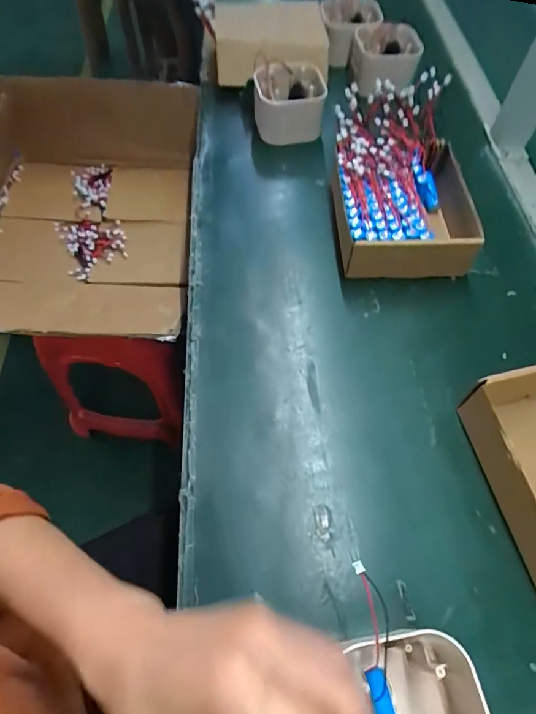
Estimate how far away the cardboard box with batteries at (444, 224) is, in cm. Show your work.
Edge pixels: (333, 213), (478, 214)
Physical size ≈ 16.4 cm
Apparent size = √((478 - 333)² + (214 - 213)²) = 145 px
Focal length ≈ 440 px
Distance = focal length × physical size / apparent size = 440 × 16.4 / 145 = 49.8 cm
